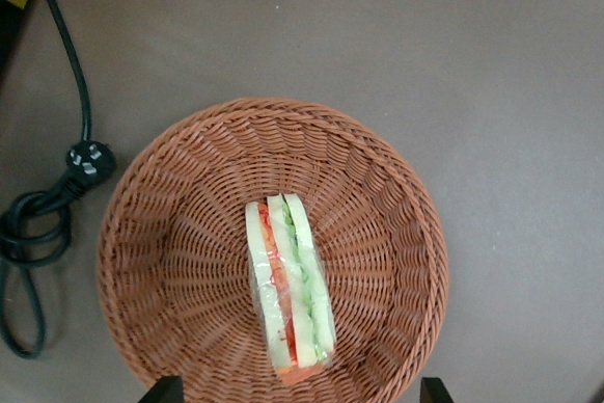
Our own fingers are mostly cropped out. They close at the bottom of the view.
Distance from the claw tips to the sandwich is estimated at 12.8 centimetres.
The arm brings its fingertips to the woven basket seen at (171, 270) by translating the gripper 13.9 centimetres to the left, 0.2 centimetres up and 21.5 centimetres forward.
